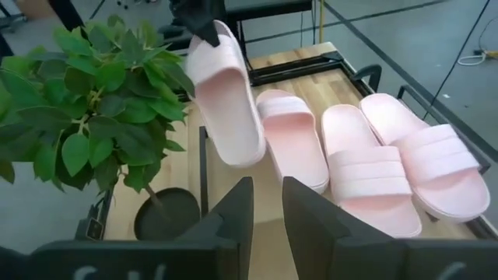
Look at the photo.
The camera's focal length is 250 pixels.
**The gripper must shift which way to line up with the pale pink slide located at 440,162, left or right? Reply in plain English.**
I'm going with right.

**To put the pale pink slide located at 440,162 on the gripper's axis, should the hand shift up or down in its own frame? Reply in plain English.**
It's down.

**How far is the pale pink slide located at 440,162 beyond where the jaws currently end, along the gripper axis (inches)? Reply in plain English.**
8.4 inches more.

